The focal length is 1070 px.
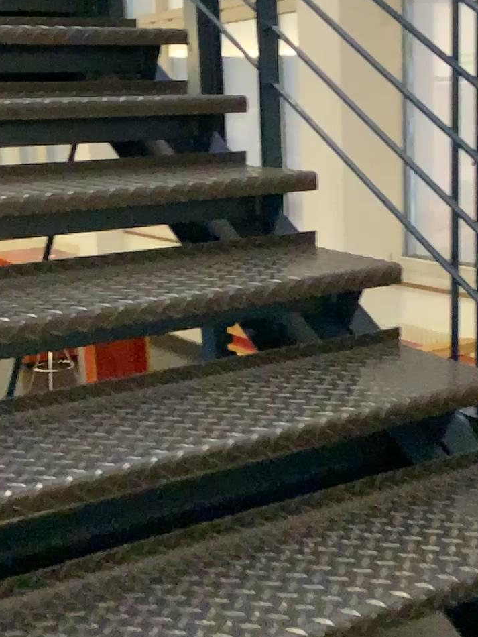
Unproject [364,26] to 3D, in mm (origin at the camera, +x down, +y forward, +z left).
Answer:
(-615, 2228, -264)

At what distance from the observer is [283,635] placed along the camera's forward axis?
1391mm

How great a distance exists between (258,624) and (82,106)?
4.41 ft

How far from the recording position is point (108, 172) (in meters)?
2.20

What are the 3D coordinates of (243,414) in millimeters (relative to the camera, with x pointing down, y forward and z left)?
(153, 1729, -8)

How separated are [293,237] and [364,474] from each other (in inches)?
24.6

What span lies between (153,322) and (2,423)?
1.23 ft

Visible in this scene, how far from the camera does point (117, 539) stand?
1.72m

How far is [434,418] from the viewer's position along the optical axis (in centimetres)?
201

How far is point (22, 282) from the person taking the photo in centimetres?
190

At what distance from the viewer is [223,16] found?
8.56 feet

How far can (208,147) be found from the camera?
251 centimetres

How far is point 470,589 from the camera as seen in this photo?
1606 millimetres

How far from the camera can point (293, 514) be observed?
1.75 meters

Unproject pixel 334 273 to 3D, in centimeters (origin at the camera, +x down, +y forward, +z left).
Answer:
(-9, 210, -19)
